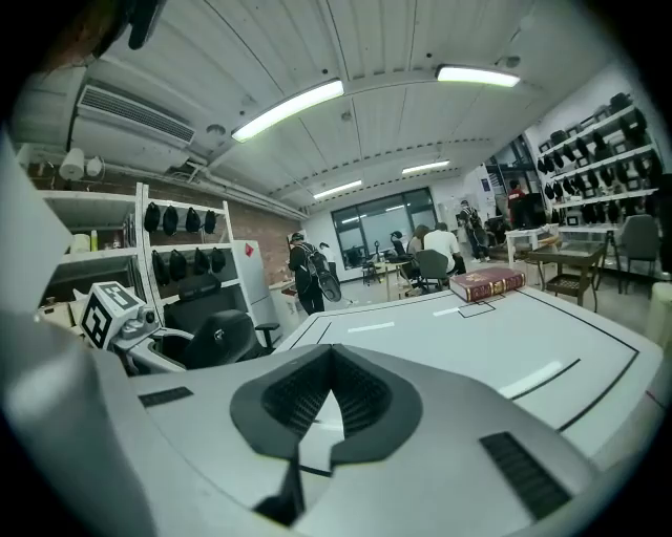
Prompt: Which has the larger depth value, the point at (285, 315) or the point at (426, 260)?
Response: the point at (285, 315)

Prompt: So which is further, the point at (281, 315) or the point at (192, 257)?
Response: the point at (281, 315)

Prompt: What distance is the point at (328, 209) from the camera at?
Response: 459cm

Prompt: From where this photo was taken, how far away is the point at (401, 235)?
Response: 259cm

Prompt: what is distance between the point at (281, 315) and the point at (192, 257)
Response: 180cm

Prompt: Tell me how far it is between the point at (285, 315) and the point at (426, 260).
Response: 243cm

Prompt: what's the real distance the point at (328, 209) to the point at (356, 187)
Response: 105cm

